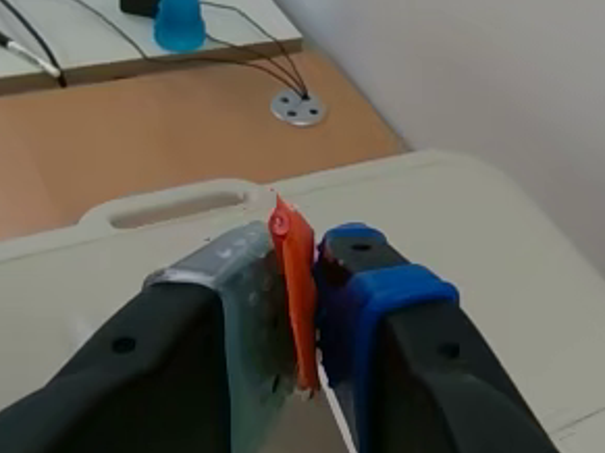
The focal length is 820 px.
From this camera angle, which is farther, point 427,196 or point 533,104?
point 533,104

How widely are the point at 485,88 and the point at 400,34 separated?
16.6cm

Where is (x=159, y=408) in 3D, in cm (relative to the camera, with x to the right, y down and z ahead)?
(-1.5, 2.0, 9.0)

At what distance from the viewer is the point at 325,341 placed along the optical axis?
0.394 ft

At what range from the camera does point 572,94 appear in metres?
0.767

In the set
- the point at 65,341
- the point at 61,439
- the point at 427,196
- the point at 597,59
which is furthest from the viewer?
the point at 597,59

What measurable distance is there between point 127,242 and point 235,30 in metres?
0.651

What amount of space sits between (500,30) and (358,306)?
0.790 metres

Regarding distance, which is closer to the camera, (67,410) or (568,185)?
(67,410)

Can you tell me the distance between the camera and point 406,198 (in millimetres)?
648

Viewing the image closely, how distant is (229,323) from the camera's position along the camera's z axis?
108 millimetres

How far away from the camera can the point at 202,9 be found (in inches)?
46.90

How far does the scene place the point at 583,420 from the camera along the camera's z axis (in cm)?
51.3

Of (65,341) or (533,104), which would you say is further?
(533,104)

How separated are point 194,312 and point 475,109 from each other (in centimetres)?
84.3

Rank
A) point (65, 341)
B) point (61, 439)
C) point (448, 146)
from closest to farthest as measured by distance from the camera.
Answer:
point (61, 439) < point (65, 341) < point (448, 146)

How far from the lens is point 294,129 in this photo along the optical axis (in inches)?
40.82

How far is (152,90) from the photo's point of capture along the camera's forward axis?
1.060m

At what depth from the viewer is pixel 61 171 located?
932mm

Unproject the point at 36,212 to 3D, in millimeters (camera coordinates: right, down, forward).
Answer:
(-276, -14, 882)

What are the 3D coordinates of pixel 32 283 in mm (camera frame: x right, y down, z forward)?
(-172, 37, 542)

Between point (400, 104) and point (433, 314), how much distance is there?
3.152 ft

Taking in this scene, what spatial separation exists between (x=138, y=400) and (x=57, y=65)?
3.372 feet
